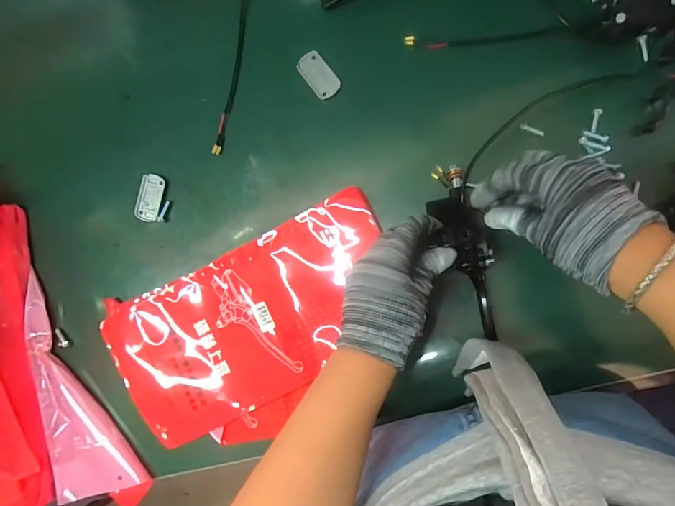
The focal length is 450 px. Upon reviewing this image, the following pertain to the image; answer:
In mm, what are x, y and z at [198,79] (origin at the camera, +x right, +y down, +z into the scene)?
(-313, -394, 1043)

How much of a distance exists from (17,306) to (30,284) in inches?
1.11

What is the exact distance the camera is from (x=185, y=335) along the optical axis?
0.514 metres

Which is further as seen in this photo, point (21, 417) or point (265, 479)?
point (21, 417)

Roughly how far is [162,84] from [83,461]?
76.0cm

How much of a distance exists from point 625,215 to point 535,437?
15.8 cm

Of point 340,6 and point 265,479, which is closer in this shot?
point 265,479

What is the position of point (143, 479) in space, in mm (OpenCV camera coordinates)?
(-221, 259, 532)

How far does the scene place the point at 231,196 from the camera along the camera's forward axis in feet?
1.692

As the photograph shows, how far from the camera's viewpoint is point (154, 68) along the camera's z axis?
0.975 metres

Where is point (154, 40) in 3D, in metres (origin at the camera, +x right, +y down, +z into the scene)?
(-0.372, -0.437, 0.951)

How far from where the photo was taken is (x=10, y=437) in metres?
0.508

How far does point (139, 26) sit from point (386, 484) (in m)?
0.962

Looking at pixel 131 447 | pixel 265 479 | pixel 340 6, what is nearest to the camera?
pixel 265 479

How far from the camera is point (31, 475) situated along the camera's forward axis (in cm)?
52.7

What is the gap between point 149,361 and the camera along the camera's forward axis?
509mm

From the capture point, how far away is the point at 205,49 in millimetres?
1033

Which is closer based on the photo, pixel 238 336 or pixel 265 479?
pixel 265 479

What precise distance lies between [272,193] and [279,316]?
138 millimetres

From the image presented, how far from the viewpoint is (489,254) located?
0.413 m

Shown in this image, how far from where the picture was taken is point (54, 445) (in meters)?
0.550

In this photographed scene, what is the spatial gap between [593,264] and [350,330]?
18.9cm

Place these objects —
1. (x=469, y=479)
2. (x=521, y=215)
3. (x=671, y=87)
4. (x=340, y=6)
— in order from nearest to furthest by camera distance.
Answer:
(x=469, y=479)
(x=521, y=215)
(x=671, y=87)
(x=340, y=6)
